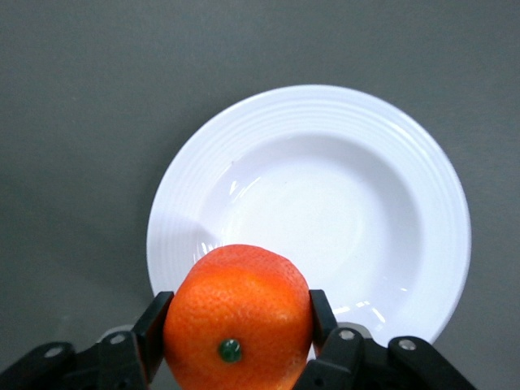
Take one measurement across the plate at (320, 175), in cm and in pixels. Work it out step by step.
Actual size ≈ 21.3 cm
Edge pixels: (166, 171), (470, 240)
Apparent size = √((470 - 166)² + (240 - 171)²) = 312 px
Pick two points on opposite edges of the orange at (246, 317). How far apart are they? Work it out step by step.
Actual size ≈ 6.0 cm
Edge pixels: (166, 317), (311, 317)
Apparent size = 311 - 166 = 145 px
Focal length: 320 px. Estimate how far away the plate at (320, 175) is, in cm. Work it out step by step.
Distance from the camera = focal length × actual size / apparent size = 320 × 21.3 / 312 = 21.8 cm
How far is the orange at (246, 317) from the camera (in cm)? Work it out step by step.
Distance from the camera = focal length × actual size / apparent size = 320 × 6.0 / 145 = 13.2 cm
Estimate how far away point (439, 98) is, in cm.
23.8
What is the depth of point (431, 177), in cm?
21.2
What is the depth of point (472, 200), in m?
0.25
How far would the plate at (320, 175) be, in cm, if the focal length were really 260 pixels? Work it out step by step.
Distance from the camera = focal length × actual size / apparent size = 260 × 21.3 / 312 = 17.8 cm
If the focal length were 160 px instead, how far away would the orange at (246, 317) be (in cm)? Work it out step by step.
Distance from the camera = focal length × actual size / apparent size = 160 × 6.0 / 145 = 6.6 cm
